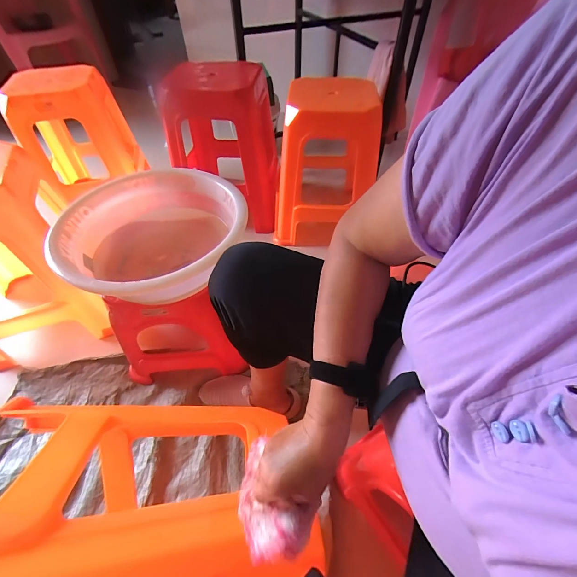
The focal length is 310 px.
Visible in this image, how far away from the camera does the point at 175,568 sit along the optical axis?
1.032ft

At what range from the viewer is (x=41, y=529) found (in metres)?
0.32

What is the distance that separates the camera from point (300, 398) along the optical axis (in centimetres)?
81.2

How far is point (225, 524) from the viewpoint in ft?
1.15

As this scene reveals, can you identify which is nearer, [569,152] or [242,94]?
[569,152]

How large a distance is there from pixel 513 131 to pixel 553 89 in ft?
0.08

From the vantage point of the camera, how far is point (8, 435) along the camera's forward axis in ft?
2.51

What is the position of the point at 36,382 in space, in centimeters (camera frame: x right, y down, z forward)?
(-68.4, 25.5, 83.8)

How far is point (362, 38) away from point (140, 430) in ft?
4.66

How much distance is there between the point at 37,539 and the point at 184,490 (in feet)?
1.39

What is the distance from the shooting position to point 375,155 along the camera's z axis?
1.15 metres

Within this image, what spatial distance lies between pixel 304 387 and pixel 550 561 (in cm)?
70.0

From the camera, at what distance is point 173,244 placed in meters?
0.73

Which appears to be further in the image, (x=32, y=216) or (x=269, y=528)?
(x=32, y=216)

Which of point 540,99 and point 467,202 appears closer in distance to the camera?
point 540,99

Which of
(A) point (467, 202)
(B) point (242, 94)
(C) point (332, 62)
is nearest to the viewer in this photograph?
(A) point (467, 202)

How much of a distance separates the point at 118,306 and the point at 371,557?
693 mm

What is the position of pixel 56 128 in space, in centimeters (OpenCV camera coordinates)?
(-90.1, -62.2, 120.0)

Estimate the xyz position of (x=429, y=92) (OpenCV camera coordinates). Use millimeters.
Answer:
(610, -844, 1331)

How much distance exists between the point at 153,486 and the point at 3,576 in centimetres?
43.8

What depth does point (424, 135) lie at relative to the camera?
0.784 ft

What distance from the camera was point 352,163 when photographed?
1.13 metres

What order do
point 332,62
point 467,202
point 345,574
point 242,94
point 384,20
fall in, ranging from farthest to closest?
point 332,62 > point 384,20 > point 242,94 > point 345,574 > point 467,202
